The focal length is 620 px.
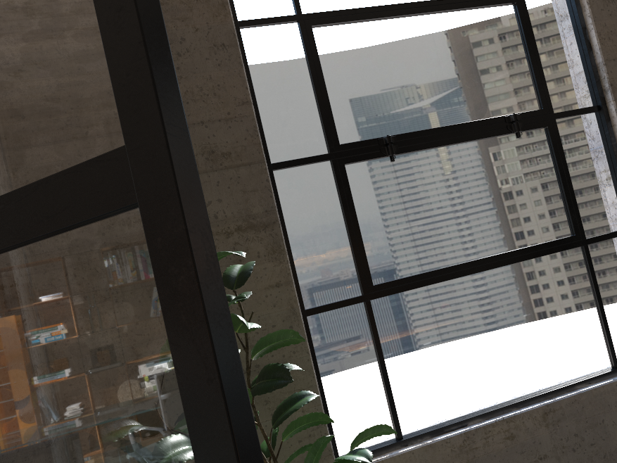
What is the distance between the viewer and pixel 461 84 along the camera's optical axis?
2935 mm

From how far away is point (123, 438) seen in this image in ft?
1.81

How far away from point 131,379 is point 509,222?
103 inches

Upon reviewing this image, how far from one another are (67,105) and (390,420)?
7.65 ft

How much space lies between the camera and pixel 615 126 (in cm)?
310

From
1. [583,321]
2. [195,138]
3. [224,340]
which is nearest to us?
[224,340]

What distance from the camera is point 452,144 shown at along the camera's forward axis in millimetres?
2881

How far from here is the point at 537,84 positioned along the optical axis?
305 centimetres

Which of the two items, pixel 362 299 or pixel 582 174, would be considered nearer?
pixel 362 299

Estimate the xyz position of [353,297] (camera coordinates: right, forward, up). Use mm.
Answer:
(190, 2640, -281)

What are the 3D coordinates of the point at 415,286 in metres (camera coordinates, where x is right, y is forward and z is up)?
(0.47, 2.73, -0.24)

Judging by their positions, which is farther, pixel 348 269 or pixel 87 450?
pixel 348 269

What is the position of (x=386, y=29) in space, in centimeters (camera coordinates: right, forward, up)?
(35, 286, 92)

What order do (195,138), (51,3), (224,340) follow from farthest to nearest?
(195,138)
(51,3)
(224,340)

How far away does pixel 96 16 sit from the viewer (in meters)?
0.52

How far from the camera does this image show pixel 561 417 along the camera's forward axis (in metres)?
2.79

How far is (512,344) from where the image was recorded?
284 centimetres

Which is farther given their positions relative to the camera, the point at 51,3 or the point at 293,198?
the point at 293,198

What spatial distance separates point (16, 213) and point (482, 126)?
262cm

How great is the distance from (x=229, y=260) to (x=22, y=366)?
1837mm

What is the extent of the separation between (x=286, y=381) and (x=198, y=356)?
1192mm

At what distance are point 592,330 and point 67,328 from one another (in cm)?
289

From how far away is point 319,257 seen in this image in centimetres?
263
